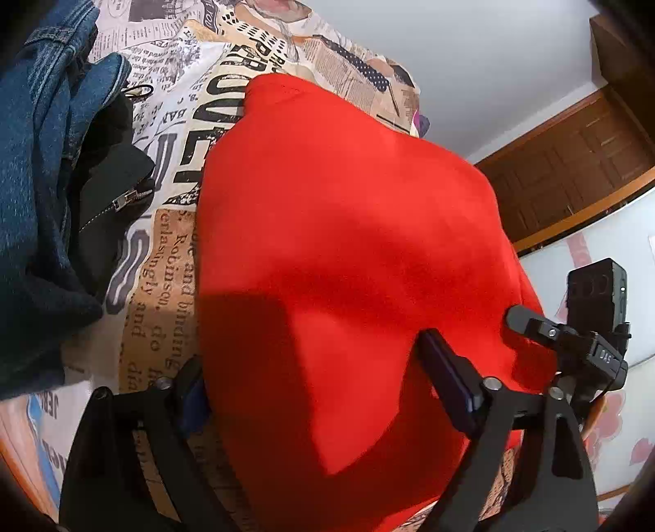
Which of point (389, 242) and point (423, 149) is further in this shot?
point (423, 149)

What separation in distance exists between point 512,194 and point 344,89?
175.2 centimetres

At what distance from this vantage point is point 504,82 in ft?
3.232

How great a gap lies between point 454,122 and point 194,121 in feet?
6.027

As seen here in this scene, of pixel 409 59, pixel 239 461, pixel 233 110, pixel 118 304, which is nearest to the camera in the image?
pixel 239 461

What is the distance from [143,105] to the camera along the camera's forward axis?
13.6 centimetres

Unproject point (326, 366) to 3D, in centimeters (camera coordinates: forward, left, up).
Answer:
(7.9, 0.1, -3.4)

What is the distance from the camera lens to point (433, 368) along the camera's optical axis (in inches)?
3.53

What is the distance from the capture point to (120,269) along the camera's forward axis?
99 millimetres

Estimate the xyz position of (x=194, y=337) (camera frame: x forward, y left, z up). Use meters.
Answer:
(0.101, 0.062, -0.034)

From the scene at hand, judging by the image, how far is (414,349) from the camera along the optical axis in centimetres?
10.1

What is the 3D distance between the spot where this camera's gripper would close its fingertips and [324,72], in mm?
398

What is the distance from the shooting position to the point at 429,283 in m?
0.104

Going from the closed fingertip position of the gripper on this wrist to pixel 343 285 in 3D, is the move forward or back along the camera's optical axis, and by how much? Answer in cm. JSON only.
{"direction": "back", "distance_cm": 4.4}

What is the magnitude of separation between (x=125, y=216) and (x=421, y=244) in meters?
0.148

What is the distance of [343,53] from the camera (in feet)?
1.102

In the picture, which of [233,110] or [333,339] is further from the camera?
[233,110]

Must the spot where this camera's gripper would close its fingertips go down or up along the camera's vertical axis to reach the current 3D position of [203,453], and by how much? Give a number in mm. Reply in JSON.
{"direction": "down", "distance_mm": 50}

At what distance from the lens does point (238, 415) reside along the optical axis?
73 millimetres

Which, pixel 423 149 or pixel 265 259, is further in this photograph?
pixel 423 149

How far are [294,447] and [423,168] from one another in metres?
0.129

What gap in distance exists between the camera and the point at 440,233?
0.339 ft

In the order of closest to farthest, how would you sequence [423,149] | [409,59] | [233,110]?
[423,149], [233,110], [409,59]

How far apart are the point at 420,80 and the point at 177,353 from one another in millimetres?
1590

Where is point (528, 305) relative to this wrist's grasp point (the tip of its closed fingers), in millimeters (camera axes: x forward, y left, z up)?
(21, -159, 2)

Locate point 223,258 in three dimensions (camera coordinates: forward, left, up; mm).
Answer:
(80, 35, 2)

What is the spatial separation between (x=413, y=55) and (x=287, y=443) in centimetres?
150.9
